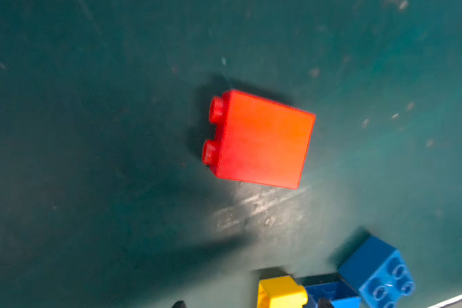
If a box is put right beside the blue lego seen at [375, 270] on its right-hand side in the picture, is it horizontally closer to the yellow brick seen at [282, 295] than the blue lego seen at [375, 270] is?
no
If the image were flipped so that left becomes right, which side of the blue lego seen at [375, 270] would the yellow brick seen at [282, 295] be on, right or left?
right
